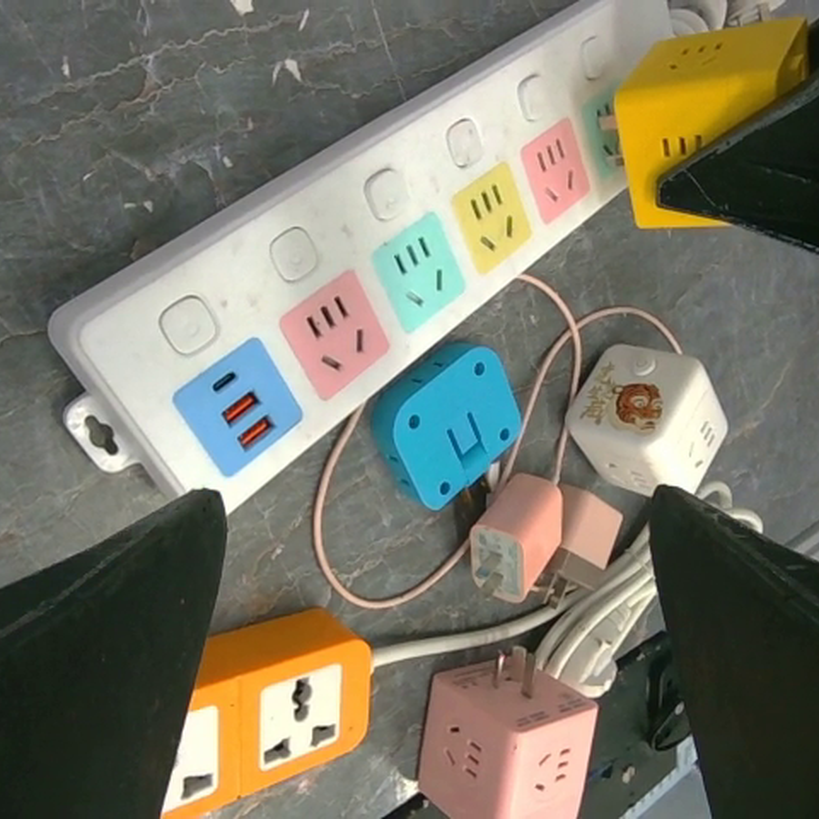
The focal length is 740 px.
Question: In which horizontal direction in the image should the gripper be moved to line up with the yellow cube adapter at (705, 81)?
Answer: right

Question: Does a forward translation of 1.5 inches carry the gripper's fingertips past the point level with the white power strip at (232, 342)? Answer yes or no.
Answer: no

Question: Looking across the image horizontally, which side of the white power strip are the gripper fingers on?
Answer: right

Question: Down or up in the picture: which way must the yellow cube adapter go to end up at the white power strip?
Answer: down

